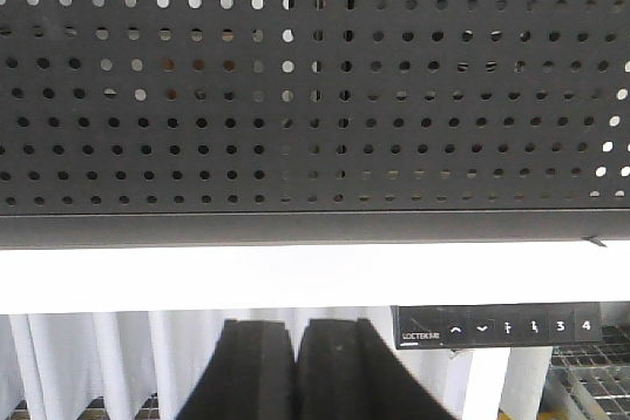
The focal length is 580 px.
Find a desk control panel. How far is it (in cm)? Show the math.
Location: (496, 326)
Edges: (393, 328), (602, 324)
Size in the image = √((602 − 393)² + (328 − 324)²) = 209 px
Actual size ≈ 13.7 cm
Distance = focal length × actual size / size in the image = 580 × 13.7 / 209 = 38.0 cm
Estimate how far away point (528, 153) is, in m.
0.35
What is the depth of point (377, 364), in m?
0.10
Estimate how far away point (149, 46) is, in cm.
31.1
